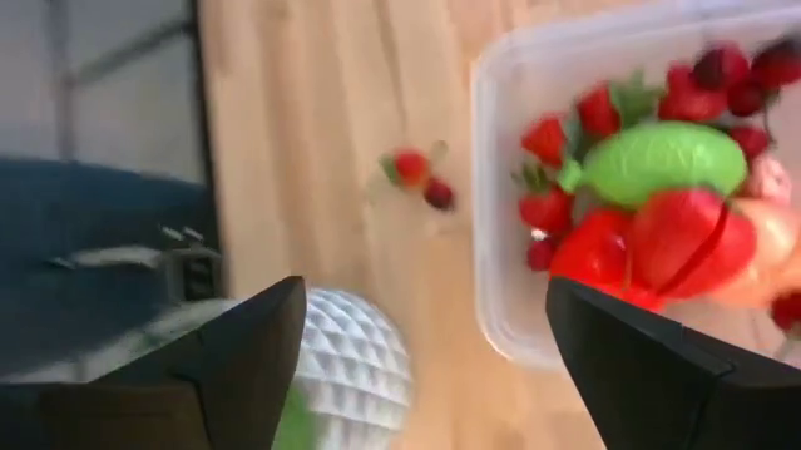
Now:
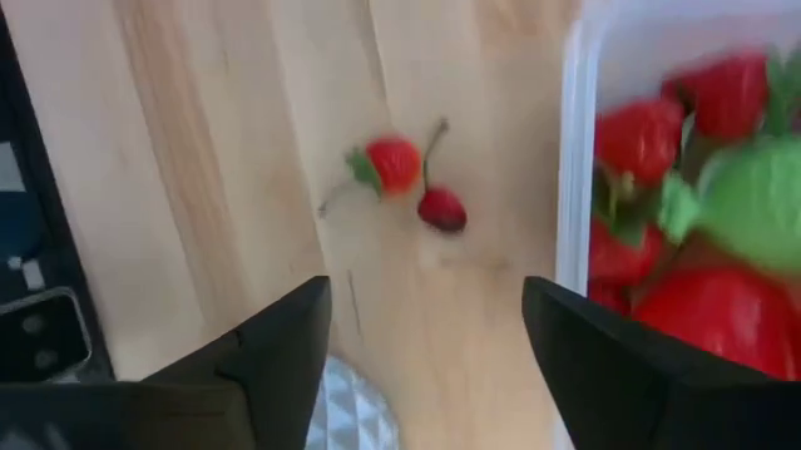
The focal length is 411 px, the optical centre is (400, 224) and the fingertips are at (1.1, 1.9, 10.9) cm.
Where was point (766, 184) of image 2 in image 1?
[615, 154]
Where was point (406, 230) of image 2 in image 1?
[418, 211]
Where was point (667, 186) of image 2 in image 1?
[564, 163]
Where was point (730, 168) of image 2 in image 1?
[600, 149]
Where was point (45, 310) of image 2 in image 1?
[204, 262]
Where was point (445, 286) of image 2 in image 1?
[442, 248]
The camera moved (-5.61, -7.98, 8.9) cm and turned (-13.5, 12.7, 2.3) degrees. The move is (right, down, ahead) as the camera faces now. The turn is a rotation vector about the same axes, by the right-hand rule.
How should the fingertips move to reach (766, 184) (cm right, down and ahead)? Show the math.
Same point in image 1: (615, 154)
Lens distortion: small
Without the rotation = (615, 154) rotated by (13.5, -12.7, -2.3) degrees = (515, 52)
Shift in x = 515 - 766 = -251 px
Pixels from centre = 515 - 400 = 115 px
Depth = (focal length * move right - pixels from centre * move ahead) / shift = (411 * (-5.61) - 115 * 8.9) / (-251) = (-2305.71 - 1023.5) / (-251) = -3329.21 / (-251) = 13.3 cm
Right of the camera ~ 12.0 cm
Down from the camera ~ -1.3 cm
Offset = (right, down, depth) - fingertips = (12.0, -1.3, 13.3) - (1.1, 1.9, 10.9) = (10.9, -3.2, 2.4) cm
Between the fingers? no
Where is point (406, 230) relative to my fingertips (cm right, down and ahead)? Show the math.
Same point in image 1: (418, 211)
Lens distortion: small
Without the rotation = (418, 211) rotated by (13.5, -12.7, -2.3) degrees = (322, 111)
Shift in y = 111 - 230 = -119 px
Pixels from centre = 111 - 224 = -113 px
Depth = (focal length * move down - pixels from centre * move ahead) / shift = (411 * (-7.98) - (-113) * 8.9) / (-119) = (-3279.78 - (-1005.7)) / (-119) = -2274.08 / (-119) = 19.1 cm
Right of the camera = (x - centre x) * depth / focal length = (406 - 400) * 19.1 / 411 = 0.3 cm
Down from the camera = (y - centre y) * depth / focal length = (230 - 224) * 19.1 / 411 = 0.3 cm
Offset = (right, down, depth) - fingertips = (0.3, 0.3, 19.1) - (1.1, 1.9, 10.9) = (-0.8, -1.6, 8.2) cm
Between the fingers? no
